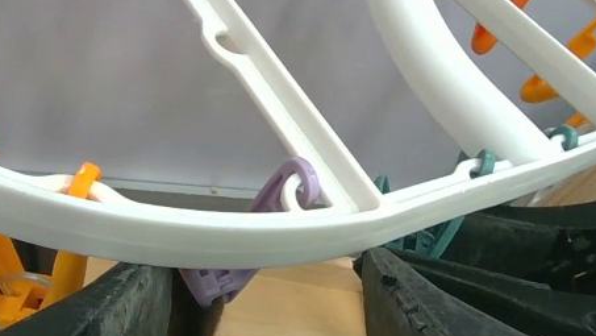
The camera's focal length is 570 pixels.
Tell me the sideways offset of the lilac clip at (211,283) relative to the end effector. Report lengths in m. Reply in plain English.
The sideways correction needed to align the end effector with the lilac clip at (211,283) is 0.012 m to the left.
